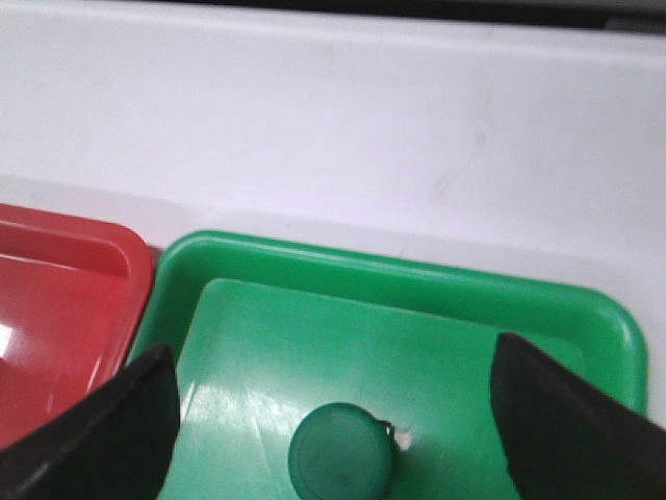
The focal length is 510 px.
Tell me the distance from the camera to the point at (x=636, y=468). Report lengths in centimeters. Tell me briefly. That's 6.5 cm.
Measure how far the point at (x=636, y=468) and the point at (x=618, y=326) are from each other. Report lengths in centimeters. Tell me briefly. I get 19.8 cm.
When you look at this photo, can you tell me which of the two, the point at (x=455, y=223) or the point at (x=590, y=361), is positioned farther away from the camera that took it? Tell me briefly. The point at (x=455, y=223) is the farther one.
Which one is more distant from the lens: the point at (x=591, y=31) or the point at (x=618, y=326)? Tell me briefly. the point at (x=591, y=31)
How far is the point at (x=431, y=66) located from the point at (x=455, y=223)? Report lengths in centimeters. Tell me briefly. About 11.5 cm, straight-line.
